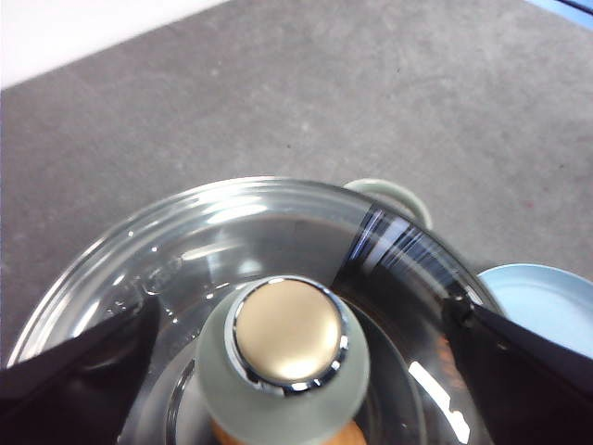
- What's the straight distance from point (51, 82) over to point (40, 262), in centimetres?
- approx. 25.3 cm
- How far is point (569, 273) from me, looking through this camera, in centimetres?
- approx. 38.5 cm
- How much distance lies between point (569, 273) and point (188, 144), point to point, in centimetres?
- approx. 40.0 cm
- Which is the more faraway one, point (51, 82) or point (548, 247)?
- point (51, 82)
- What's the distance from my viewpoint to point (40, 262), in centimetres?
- approx. 36.8 cm
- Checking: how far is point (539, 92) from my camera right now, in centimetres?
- approx. 58.3 cm
